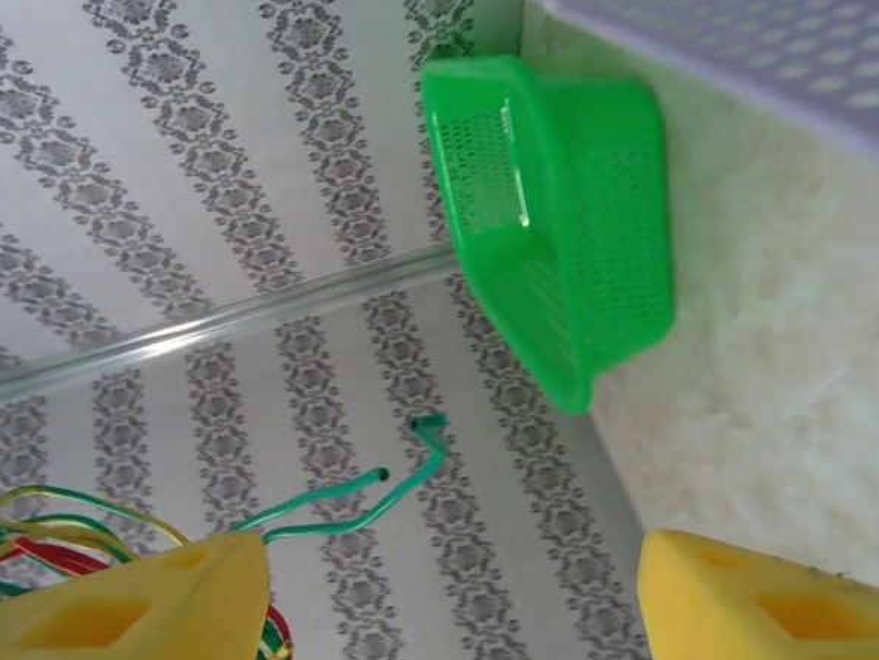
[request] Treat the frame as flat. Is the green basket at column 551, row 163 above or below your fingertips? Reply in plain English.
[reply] The green basket at column 551, row 163 appears above the fingertips in the frame.
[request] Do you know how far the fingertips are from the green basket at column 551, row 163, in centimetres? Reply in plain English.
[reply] Around 28.4cm to the green basket at column 551, row 163.
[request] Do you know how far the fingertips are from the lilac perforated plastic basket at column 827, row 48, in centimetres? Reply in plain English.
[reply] Around 20.4cm to the lilac perforated plastic basket at column 827, row 48.
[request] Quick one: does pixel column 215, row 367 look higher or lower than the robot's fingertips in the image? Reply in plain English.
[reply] In the image, pixel column 215, row 367 appears higher than the robot's fingertips.
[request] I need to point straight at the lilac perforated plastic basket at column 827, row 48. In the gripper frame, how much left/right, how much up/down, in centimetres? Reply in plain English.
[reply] To line the gripper up with the lilac perforated plastic basket at column 827, row 48 in its own frame, it should move 12.4cm right and 7.5cm up.
